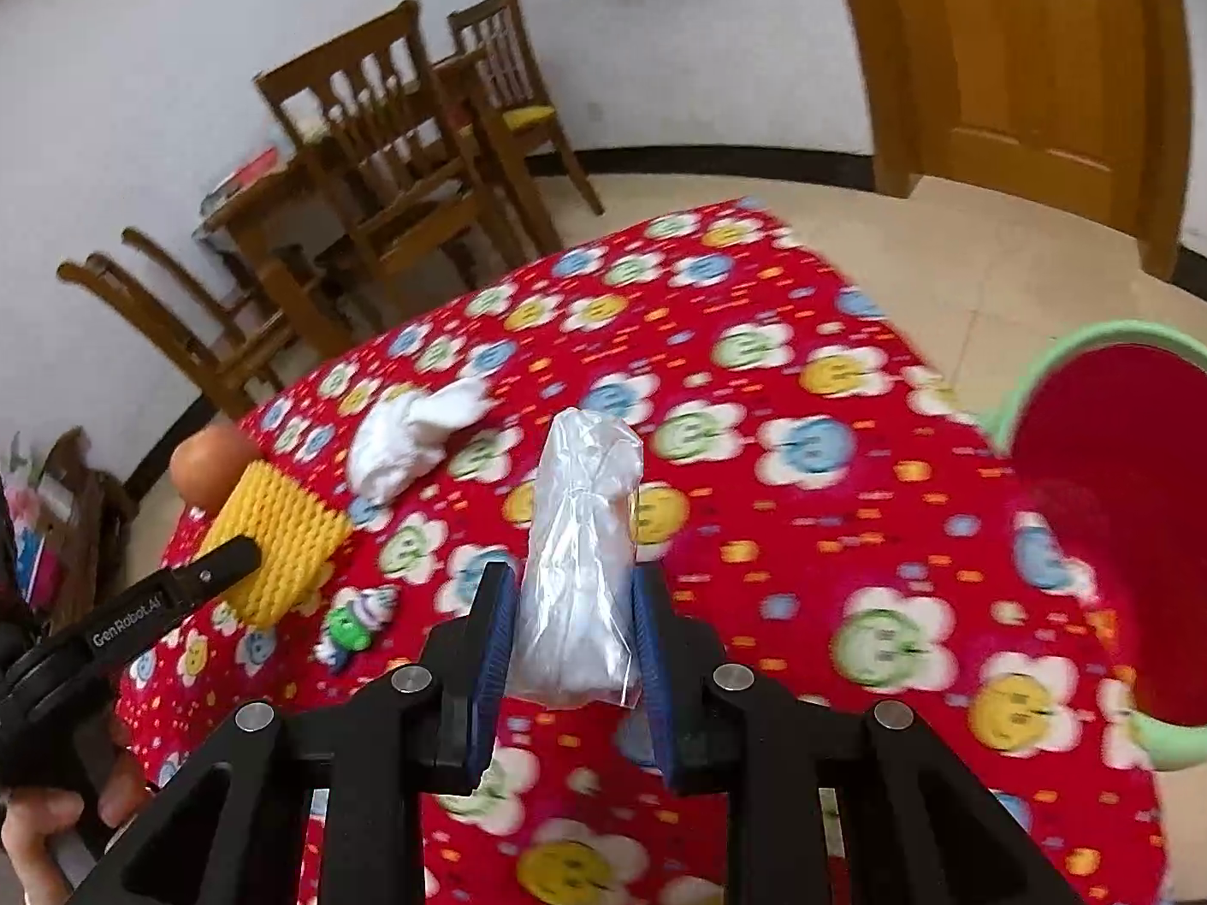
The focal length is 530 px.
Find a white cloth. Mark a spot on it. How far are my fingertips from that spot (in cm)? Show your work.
Where the fingertips would meet: at (582, 587), depth: about 12.9 cm
White cloth: at (401, 437), depth: about 25.3 cm
Ahead = object depth - fingertip depth = 25.3 - 12.9 = 12.4 cm
Right of the fingertips: about -8.8 cm
Down from the fingertips: about -3.9 cm
Distance = sqrt(ahead^2 + right^2 + down^2) = sqrt(12.4^2 + (-8.8)^2 + (-3.9)^2) = 15.7 cm
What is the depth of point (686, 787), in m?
0.065
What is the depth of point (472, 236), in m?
2.000
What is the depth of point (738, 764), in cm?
6.2
